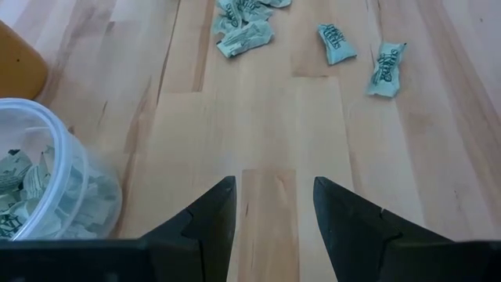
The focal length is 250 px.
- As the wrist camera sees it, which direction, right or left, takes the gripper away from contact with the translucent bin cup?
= right
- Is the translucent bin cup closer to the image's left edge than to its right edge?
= yes
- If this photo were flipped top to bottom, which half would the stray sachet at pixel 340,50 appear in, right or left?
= right
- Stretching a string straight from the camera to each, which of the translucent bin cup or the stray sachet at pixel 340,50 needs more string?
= the stray sachet
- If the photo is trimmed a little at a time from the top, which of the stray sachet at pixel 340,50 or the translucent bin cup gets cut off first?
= the stray sachet
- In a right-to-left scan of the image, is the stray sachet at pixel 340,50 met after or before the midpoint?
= before
